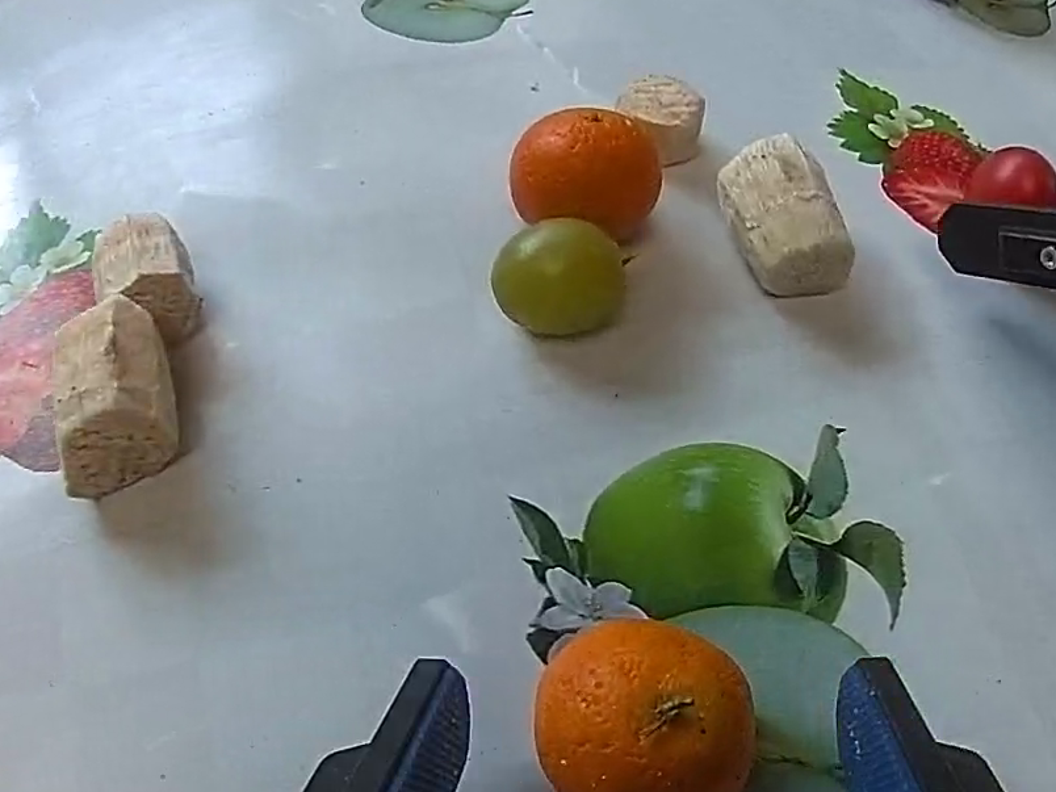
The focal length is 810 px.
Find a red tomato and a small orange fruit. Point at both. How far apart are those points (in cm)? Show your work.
Red tomato: at (1008, 176), depth ≈ 19.9 cm
Small orange fruit: at (642, 721), depth ≈ 11.2 cm
Gap in the image plane ≈ 15.4 cm
Depth gap = 19.9 − 11.2 = 8.7 cm
Total distance = √(gap in the image plane² + depth gap²) = √(15.4² + 8.7²) = 17.7 cm
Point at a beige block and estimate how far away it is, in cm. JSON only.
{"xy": [117, 419], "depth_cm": 12.7}
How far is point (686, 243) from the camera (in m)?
0.200
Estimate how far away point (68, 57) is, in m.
0.213
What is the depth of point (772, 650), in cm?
15.0
